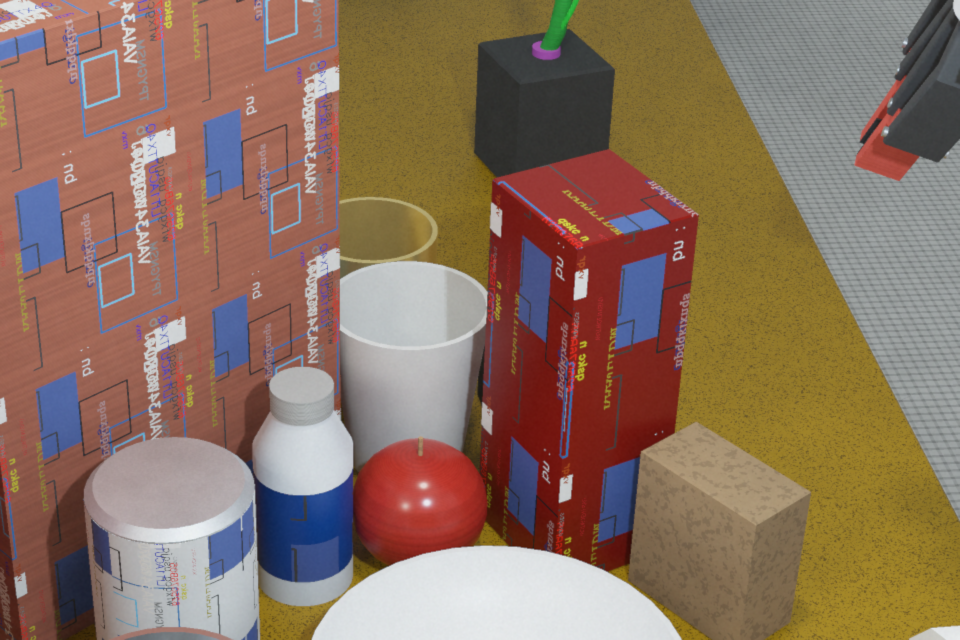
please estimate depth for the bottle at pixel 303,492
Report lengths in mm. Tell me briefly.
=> Depth: 898mm.
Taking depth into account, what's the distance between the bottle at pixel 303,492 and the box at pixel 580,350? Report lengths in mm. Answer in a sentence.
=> It's about 147mm.
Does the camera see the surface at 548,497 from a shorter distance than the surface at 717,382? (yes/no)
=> yes
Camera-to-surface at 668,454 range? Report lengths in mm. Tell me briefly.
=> 914mm, roughly.
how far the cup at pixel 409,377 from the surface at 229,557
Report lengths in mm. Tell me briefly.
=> Around 173mm, point to point.
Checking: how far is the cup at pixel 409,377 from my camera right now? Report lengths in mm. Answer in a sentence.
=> It's about 967mm away.
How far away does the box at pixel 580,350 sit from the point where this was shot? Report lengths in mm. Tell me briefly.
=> About 876mm from the camera.
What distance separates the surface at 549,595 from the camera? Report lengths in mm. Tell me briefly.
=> 915mm, roughly.
